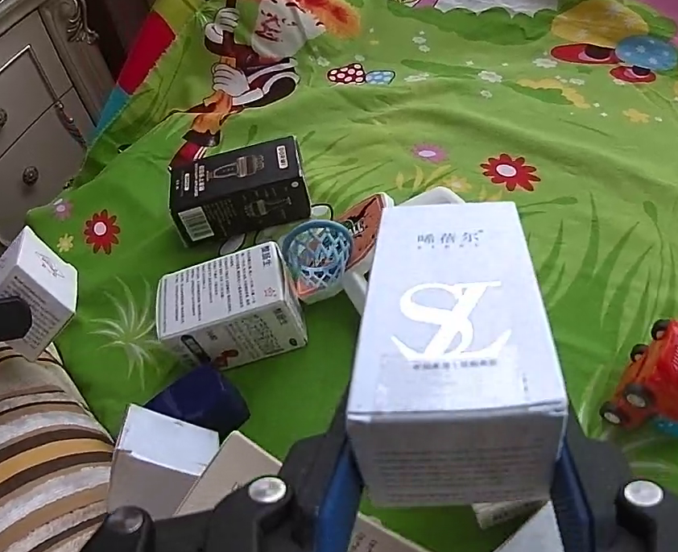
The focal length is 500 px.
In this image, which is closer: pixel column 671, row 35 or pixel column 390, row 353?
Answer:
pixel column 390, row 353
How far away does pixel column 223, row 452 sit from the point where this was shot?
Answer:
approximately 172 mm
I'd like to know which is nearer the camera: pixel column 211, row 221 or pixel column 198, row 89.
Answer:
pixel column 211, row 221
